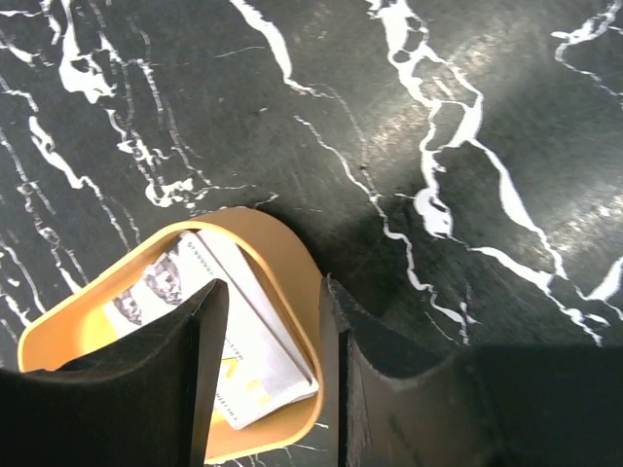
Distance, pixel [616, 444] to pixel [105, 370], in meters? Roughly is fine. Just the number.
0.07

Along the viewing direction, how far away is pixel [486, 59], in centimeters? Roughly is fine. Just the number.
15

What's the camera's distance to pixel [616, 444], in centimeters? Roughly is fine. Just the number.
3

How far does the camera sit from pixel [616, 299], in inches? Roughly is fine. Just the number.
6

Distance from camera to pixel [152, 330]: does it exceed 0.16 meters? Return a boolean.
False

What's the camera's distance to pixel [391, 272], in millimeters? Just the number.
181

